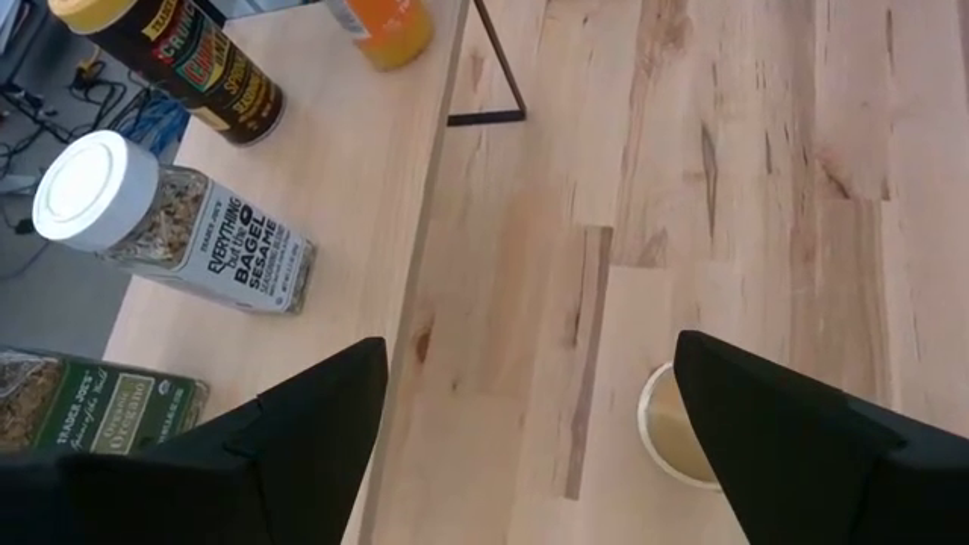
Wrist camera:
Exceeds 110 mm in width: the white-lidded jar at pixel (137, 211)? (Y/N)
N.
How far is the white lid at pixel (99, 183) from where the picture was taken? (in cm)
Approx. 17.0 cm.
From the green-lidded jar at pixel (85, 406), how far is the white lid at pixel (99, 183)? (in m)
Approx. 0.097 m.
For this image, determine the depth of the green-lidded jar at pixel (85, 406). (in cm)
Approx. 20.2 cm.
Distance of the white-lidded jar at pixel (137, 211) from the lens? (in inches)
Approx. 6.8 in.
